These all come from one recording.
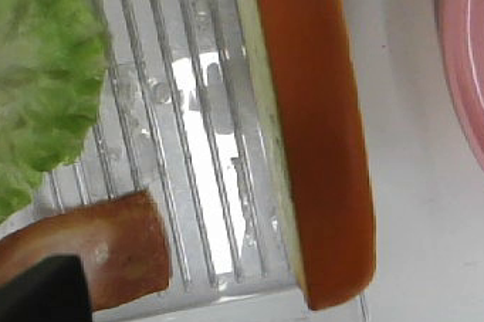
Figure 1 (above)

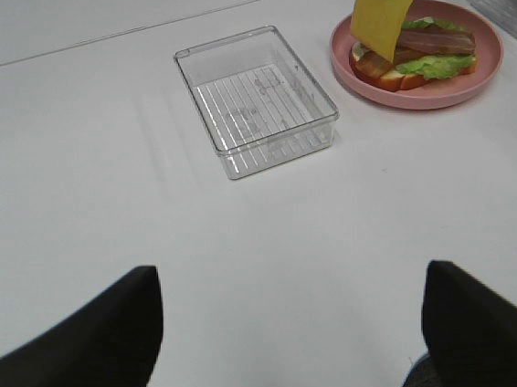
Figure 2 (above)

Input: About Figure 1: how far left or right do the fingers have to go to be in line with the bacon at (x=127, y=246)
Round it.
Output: left: 9cm
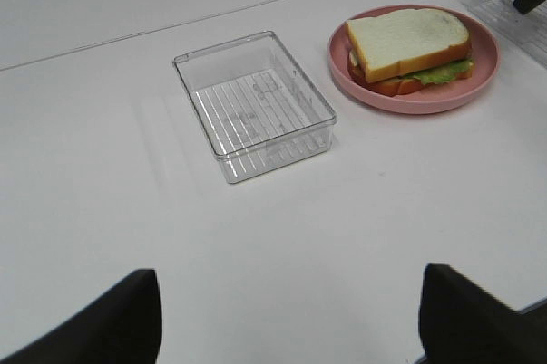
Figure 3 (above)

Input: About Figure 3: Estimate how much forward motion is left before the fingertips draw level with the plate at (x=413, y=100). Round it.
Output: around 40cm
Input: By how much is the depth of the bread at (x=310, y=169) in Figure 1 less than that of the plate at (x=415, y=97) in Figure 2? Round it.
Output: 35cm
